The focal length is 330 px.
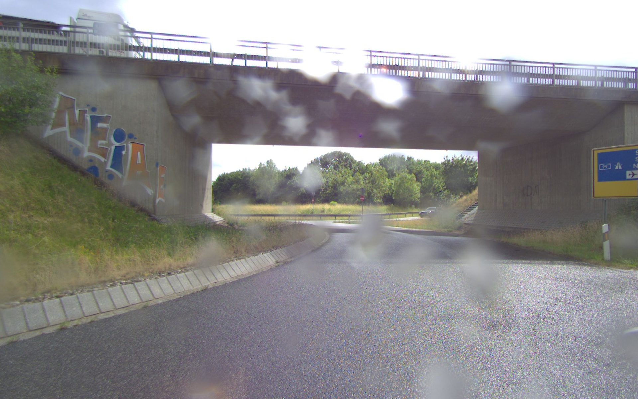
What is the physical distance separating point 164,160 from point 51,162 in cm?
410

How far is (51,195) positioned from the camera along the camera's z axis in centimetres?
861

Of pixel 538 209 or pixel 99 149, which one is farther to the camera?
pixel 538 209

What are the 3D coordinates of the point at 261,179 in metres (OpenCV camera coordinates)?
(-14.48, -5.34, 79.40)

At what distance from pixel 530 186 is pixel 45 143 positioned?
25.1m

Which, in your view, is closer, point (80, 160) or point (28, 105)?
point (28, 105)

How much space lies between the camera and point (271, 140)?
21.8m

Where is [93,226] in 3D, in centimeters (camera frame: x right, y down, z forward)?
(-583, 60, 836)

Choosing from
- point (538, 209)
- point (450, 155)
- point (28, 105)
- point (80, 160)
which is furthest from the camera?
point (450, 155)

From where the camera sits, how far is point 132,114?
12291 mm

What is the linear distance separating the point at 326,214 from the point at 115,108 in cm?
3860

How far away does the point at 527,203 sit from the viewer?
2121cm

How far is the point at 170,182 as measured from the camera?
1469 centimetres

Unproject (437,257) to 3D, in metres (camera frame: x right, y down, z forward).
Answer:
(3.14, 1.44, 8.84)

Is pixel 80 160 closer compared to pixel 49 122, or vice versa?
pixel 49 122

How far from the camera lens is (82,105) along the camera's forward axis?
1201 centimetres

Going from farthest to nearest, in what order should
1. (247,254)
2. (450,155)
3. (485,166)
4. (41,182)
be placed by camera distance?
(450,155)
(485,166)
(41,182)
(247,254)

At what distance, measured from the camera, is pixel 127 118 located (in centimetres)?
1227

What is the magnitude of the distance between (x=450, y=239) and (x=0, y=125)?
1553cm

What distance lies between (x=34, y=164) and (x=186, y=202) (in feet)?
26.9

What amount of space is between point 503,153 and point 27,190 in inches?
1011

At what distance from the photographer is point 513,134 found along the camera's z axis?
19251mm

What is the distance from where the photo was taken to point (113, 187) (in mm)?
12035
